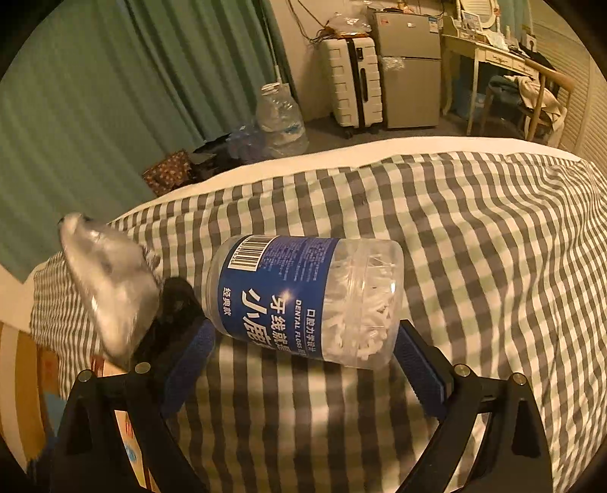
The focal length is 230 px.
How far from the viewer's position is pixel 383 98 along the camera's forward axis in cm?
105.4

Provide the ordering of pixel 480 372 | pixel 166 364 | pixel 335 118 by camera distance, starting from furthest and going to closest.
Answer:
pixel 335 118, pixel 480 372, pixel 166 364

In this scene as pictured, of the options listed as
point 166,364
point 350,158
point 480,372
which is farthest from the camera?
point 350,158

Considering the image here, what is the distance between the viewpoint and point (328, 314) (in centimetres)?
8.3

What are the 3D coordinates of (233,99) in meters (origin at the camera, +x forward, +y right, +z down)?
(1.371, -0.505, -1.125)

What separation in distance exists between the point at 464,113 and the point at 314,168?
167.4cm

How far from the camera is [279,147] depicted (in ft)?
3.863

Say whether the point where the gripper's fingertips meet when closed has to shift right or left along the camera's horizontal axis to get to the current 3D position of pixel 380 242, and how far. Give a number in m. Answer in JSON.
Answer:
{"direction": "right", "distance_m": 0.031}

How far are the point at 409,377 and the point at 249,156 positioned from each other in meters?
1.351

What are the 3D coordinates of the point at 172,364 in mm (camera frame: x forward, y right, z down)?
(68, -47, 39)

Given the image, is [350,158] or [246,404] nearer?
[246,404]

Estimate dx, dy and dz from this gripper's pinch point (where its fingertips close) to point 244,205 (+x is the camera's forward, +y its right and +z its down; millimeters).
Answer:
(38, -45, -73)

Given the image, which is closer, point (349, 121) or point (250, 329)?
point (250, 329)

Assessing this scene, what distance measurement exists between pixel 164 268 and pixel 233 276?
11.4 centimetres

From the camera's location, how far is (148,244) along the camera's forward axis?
181mm

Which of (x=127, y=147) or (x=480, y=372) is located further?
(x=127, y=147)

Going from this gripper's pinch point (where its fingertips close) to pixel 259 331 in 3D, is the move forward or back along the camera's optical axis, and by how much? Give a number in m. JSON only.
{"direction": "back", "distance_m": 0.035}

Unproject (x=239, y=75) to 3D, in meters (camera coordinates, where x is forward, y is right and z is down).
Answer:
(1.225, -0.442, -1.235)

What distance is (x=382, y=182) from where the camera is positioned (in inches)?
5.54

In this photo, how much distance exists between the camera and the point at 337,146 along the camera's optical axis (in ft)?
4.010

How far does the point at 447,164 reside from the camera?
0.138 metres

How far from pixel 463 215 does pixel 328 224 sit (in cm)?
8.9

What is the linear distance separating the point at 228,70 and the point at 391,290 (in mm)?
1768

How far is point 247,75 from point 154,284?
5.577ft

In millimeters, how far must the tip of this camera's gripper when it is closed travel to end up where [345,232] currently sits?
57

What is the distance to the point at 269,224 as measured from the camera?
0.514 ft

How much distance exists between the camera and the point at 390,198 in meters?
0.139
